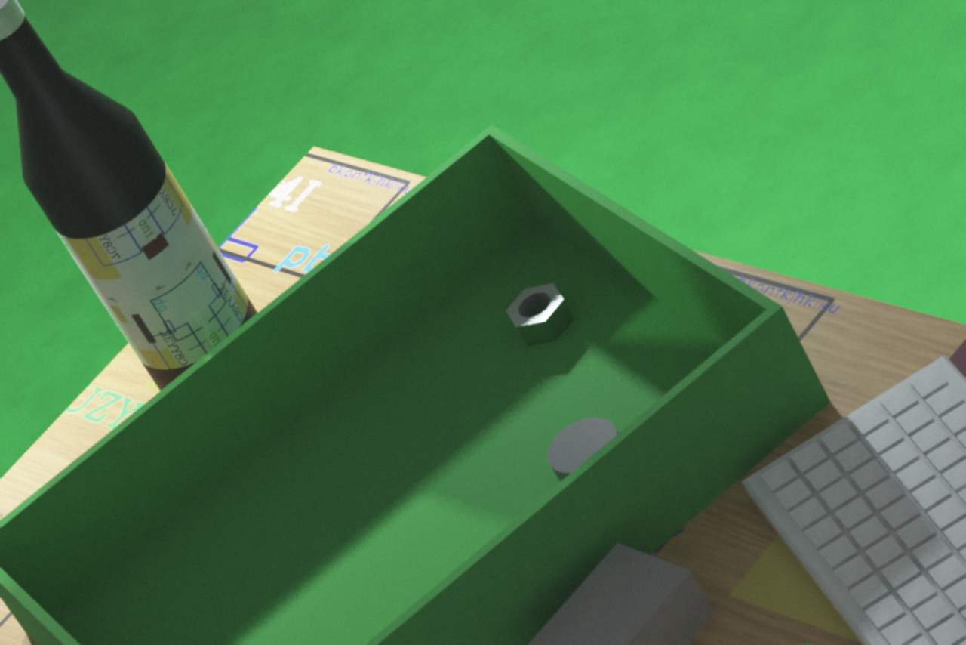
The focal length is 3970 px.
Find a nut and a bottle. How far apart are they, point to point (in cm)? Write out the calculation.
Nut: at (539, 315), depth: about 230.5 cm
Bottle: at (118, 210), depth: about 230.4 cm
Difference across the image: about 25.2 cm
Depth difference = 230.5 - 230.4 = 0.1 cm
Distance = sqrt(difference across the image^2 + depth difference^2) = sqrt(25.2^2 + 0.1^2) = 25.2 cm
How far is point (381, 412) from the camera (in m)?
2.33
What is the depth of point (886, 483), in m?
2.09
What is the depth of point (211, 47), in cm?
400.2
